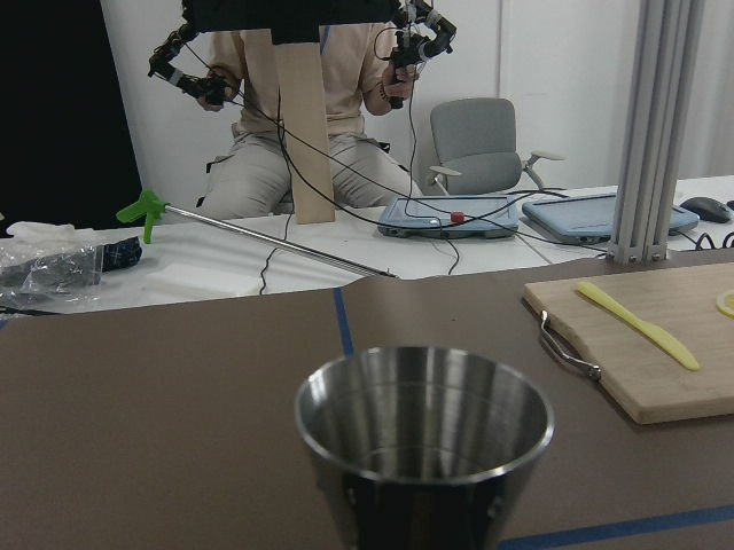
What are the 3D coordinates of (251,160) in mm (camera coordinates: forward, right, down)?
(1516, -329, -333)

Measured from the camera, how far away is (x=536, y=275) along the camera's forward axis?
2.210 feet

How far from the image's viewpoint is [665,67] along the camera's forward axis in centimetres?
59.5

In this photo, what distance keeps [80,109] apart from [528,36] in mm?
1969

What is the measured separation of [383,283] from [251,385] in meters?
0.243

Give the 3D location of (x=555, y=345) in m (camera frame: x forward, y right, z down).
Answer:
(0.513, 0.181, 0.065)

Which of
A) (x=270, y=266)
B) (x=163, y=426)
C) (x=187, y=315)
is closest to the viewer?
(x=163, y=426)

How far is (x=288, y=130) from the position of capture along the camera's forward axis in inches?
46.32

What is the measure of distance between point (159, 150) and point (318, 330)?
6.775ft

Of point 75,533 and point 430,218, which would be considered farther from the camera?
point 430,218

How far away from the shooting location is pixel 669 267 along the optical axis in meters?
0.656

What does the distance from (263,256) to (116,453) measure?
27.09 inches

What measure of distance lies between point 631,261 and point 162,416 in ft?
1.895

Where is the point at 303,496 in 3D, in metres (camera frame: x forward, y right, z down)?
(0.367, -0.044, 0.151)

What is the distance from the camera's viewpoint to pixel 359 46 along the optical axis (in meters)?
1.580

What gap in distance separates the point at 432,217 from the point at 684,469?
0.831 metres

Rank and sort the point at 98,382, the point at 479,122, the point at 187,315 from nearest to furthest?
the point at 98,382 < the point at 187,315 < the point at 479,122

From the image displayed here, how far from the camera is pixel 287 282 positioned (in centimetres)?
95.7

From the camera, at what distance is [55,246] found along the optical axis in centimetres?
100.7

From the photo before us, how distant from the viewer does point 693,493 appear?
35.2 cm

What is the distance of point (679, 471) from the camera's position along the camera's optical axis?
0.370 m

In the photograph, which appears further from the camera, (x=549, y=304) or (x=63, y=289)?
(x=63, y=289)

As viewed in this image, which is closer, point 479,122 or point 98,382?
point 98,382
